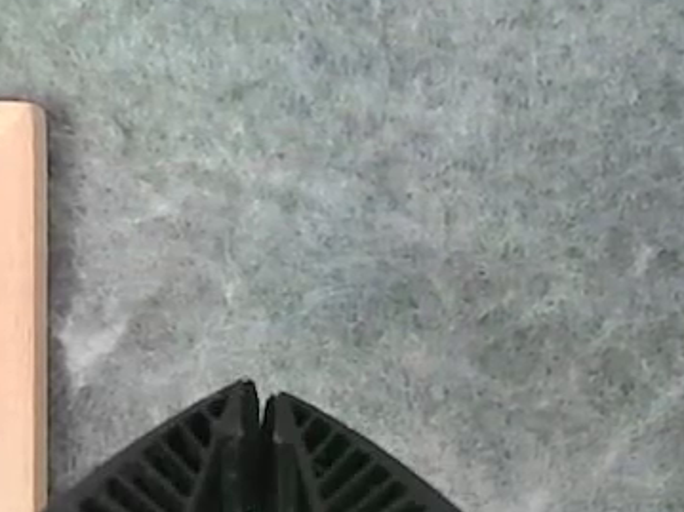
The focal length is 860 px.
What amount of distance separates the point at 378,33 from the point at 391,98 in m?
0.013

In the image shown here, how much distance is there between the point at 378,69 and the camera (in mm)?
175

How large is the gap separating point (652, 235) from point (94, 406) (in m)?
0.117

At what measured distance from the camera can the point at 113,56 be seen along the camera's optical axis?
0.171 m

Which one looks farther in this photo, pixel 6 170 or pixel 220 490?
pixel 6 170

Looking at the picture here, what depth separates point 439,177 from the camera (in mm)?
174

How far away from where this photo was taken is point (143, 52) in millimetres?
172

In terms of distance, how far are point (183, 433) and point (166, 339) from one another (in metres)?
0.053

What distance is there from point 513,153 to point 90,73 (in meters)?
0.086

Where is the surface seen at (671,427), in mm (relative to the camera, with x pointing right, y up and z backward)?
(66, -35, -174)

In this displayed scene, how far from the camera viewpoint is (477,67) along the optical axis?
0.176m

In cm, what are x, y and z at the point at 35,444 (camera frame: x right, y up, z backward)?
(-5.7, -3.5, -15.9)

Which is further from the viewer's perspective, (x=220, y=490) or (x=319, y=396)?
(x=319, y=396)

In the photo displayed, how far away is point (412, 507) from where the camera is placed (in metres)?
0.103

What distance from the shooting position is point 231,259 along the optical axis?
0.559 feet

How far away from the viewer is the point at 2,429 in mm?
158

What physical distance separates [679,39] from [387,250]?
7.4cm

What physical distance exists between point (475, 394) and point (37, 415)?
0.085m

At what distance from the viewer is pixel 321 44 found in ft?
0.571

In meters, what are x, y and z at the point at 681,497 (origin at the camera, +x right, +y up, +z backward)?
(0.068, -0.049, -0.173)

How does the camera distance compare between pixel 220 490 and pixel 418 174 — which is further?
pixel 418 174
